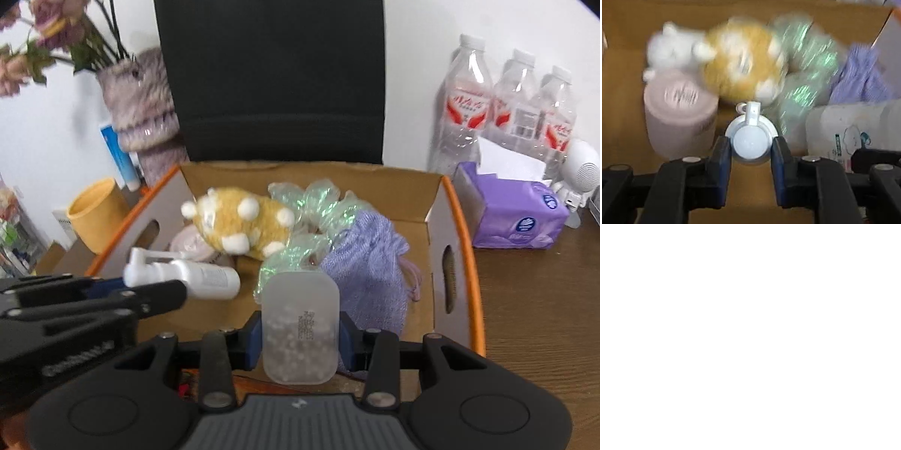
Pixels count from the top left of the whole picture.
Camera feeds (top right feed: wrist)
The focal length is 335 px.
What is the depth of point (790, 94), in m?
0.270
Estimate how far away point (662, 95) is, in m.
0.234
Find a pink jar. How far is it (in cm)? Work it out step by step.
Pixel: (680, 116)
Endpoints: (645, 117), (717, 111)
Size in pixels = √((717 - 645)² + (117 - 111)²) = 72 px
Physical size ≈ 5.2 cm
Depth = focal length · physical size / size in pixels = 335 · 5.2 / 72 = 24.2 cm
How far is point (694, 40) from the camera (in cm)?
28.1
